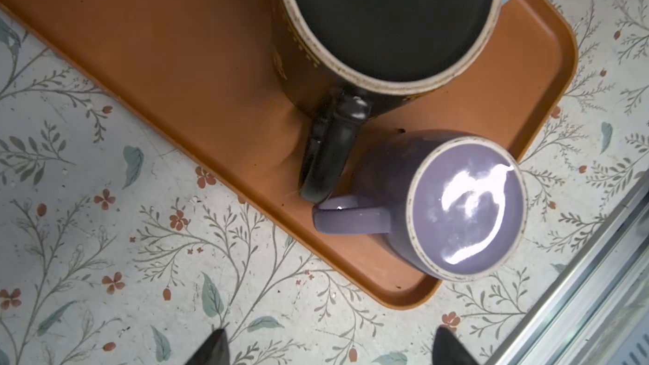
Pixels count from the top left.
The left/right gap between the gripper fingers and the purple mug located at [467, 203] measures 0.076 m to the right.
The forward offset of the purple mug located at [467, 203] from the gripper's fingertips along the approach axis is 0.080 m.
